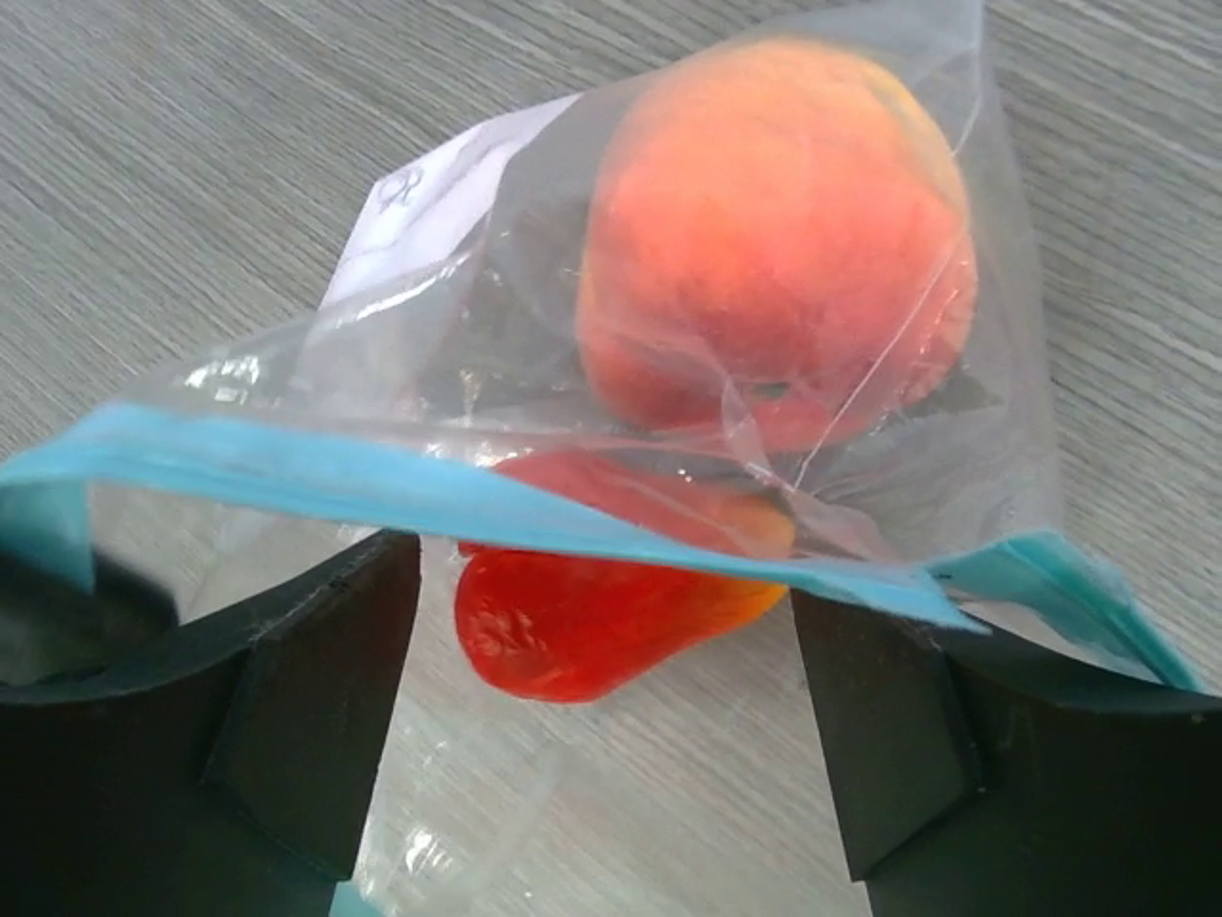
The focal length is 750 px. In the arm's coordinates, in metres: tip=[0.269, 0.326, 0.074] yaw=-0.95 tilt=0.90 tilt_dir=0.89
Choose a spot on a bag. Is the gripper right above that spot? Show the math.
Bag: at (694, 319)
Spot straight below the gripper: (668, 521)
Gap right in the image ≈ 0.014 m
Gap up in the image ≈ 0.048 m
Image right, in the arm's axes = (cos(yaw), sin(yaw)) = (cos(-0.95), sin(-0.95)) = (0.582, -0.813)
Image up, in the arm's axes = (-sin(yaw), cos(yaw)) = (0.813, 0.582)
Move = gap right * image right + gap up * image up = 0.014 * (0.582, -0.813) + 0.048 * (0.813, 0.582) = (0.047, 0.017) m
Goal = tip + move = (0.269, 0.326) + (0.047, 0.017) = (0.316, 0.343) m
Distance to move = sqrt(0.047^2 + 0.017^2) = 0.050 m
Lined up (within 0.02 m)? 0.050 >= 0.02, so no
